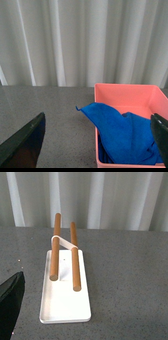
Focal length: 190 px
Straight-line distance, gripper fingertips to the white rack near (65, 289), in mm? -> 372 millimeters
